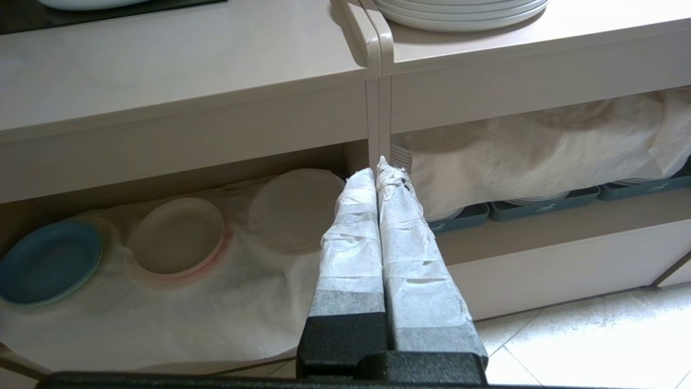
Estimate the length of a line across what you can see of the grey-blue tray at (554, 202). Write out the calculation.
Actual size ≈ 25.7 cm
Edge pixels: (490, 212), (596, 196)
Apparent size = √((596 − 490)² + (212 − 196)²) = 107 px
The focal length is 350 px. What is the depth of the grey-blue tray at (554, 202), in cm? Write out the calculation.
Depth = focal length × actual size ÷ apparent size = 350 × 25.7 ÷ 107 = 84.1 cm
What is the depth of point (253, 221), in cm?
76.9
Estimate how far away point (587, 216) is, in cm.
79.5
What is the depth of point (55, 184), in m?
0.413
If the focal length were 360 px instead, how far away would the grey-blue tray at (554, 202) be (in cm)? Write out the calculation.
Depth = focal length × actual size ÷ apparent size = 360 × 25.7 ÷ 107 = 86.5 cm
